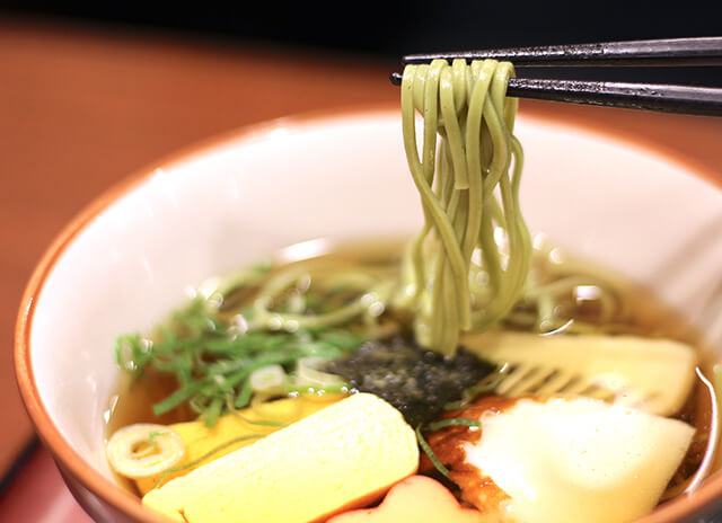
The longest visible dimension of the chopped scallion ring at (144, 450) is 2 centimetres.
